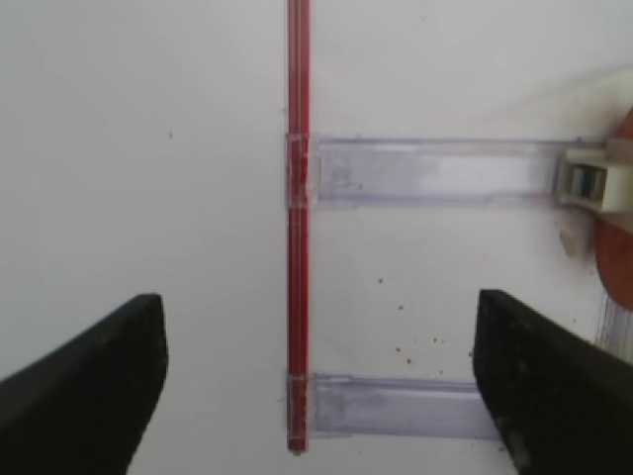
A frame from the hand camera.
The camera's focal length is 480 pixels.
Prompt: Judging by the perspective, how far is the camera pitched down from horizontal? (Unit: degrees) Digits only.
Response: 72

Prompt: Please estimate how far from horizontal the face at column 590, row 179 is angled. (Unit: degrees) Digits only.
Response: 85

